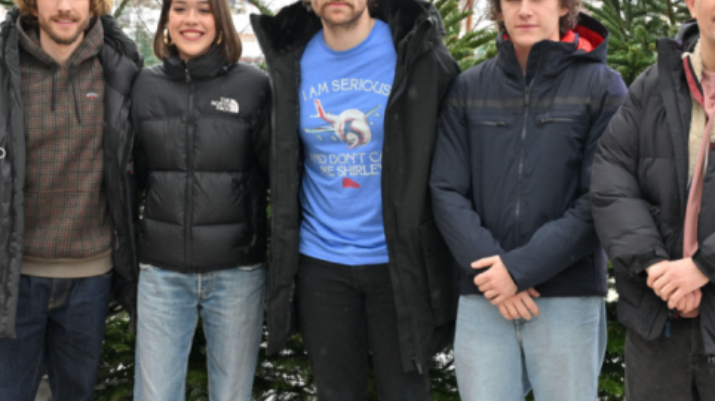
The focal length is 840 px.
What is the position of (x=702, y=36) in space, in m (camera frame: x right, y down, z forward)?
(1.09, -0.52, 2.72)

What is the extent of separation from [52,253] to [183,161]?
0.66m

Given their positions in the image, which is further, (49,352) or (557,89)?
(49,352)

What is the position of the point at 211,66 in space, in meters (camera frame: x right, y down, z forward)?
(-0.59, -0.54, 3.39)

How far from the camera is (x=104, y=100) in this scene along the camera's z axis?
3.46 meters

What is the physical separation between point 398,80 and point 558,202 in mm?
745

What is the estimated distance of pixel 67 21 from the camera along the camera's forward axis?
3.38 meters

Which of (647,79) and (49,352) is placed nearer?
(647,79)

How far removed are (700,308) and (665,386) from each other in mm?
314

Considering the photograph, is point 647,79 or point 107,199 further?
point 107,199

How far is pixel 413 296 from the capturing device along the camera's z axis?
3187 mm

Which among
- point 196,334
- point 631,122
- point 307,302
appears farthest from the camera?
point 196,334

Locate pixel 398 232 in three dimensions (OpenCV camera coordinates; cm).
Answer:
(15, 12, 316)

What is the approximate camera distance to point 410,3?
331 centimetres

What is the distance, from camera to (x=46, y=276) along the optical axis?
340 centimetres

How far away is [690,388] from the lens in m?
2.75

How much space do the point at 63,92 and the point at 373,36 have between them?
128 cm

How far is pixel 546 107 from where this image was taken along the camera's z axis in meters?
3.00

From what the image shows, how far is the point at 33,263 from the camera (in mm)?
3386

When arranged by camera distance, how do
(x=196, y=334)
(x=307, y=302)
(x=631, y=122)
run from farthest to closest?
1. (x=196, y=334)
2. (x=307, y=302)
3. (x=631, y=122)

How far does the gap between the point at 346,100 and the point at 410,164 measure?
0.37 m

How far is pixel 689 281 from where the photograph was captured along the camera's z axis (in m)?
2.54

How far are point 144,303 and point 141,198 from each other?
2.37 ft
